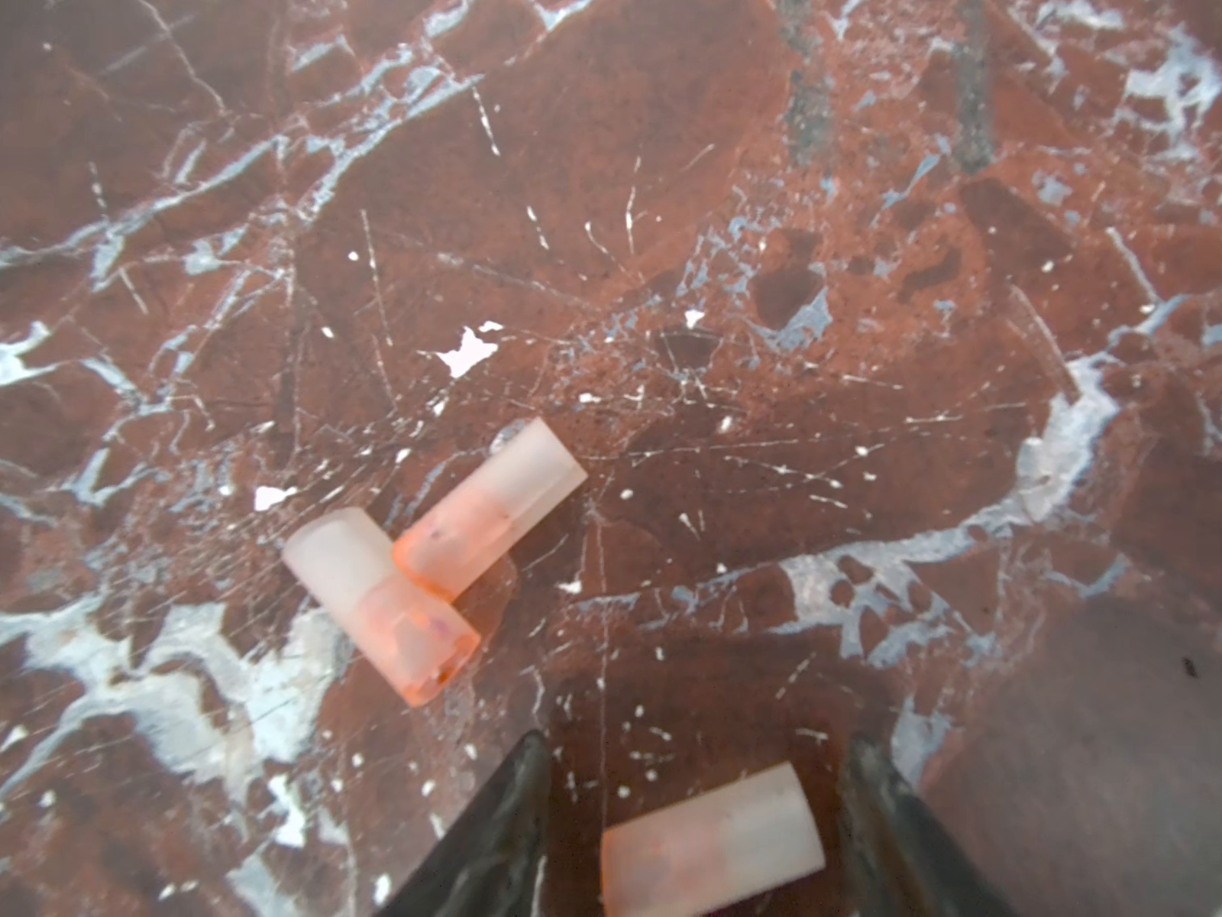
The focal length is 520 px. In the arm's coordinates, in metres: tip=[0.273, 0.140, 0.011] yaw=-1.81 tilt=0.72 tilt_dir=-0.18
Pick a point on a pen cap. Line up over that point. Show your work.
Pen cap: at (712, 834)
Where the gripper would land: (683, 750)
Gap right in the image: about 0.005 m
Gap up in the image: about -0.014 m
Image right, in the arm's axes = (cos(yaw), sin(yaw)) = (cos(-1.81), sin(-1.81)) = (-0.237, -0.972)
Image up, in the arm's axes = (-sin(yaw), cos(yaw)) = (0.972, -0.237)
Move = gap right * image right + gap up * image up = 0.005 * (-0.237, -0.972) + (-0.014) * (0.972, -0.237) = (-0.015, -0.002) m
Goal = tip + move = (0.273, 0.140) + (-0.015, -0.002) = (0.258, 0.138) m
Distance to move = sqrt((-0.015)^2 + (-0.002)^2) = 0.015 m
Already lined up (within 0.02 m)? 0.015 < 0.02, so yes
